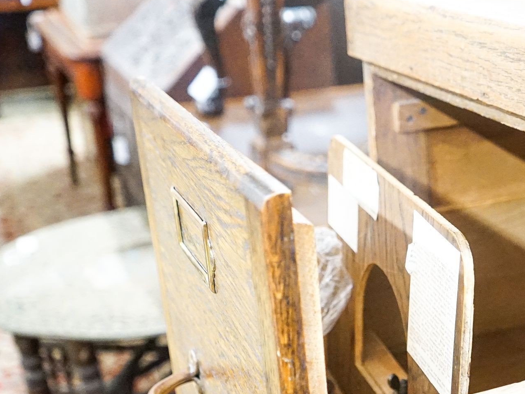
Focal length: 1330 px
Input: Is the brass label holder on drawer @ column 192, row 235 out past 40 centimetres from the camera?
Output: Yes
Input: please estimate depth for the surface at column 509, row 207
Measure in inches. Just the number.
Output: 43.4
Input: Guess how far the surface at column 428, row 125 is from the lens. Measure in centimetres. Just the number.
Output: 100.5
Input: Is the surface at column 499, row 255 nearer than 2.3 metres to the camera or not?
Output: Yes
